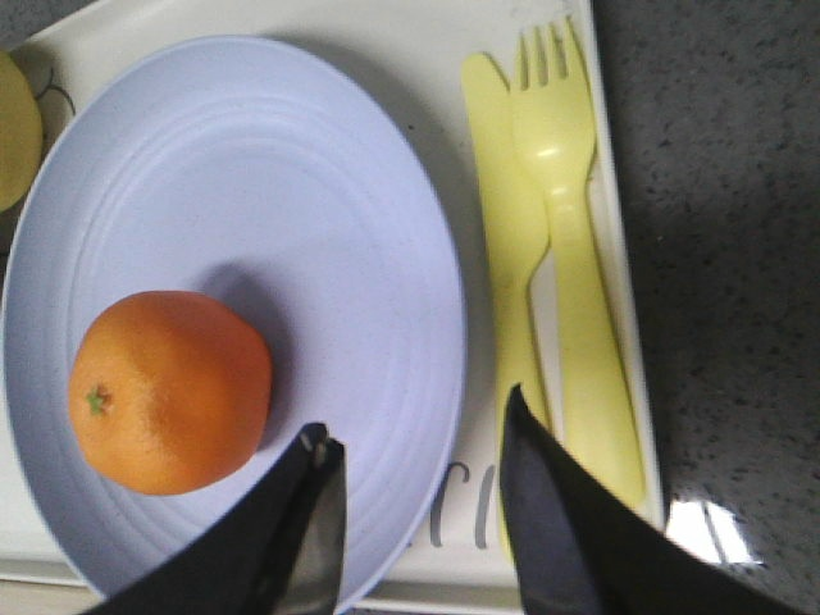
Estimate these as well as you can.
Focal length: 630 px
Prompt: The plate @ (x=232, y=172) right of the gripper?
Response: no

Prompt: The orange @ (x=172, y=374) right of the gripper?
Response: no

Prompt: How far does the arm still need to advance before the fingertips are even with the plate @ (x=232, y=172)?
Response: approx. 168 mm

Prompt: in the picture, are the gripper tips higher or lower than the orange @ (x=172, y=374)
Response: lower

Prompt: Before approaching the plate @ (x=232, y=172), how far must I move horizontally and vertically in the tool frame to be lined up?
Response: 77 mm to the left, 25 mm up

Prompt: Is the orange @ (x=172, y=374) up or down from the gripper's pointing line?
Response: down

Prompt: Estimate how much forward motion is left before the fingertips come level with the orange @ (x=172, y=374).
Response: approx. 81 mm

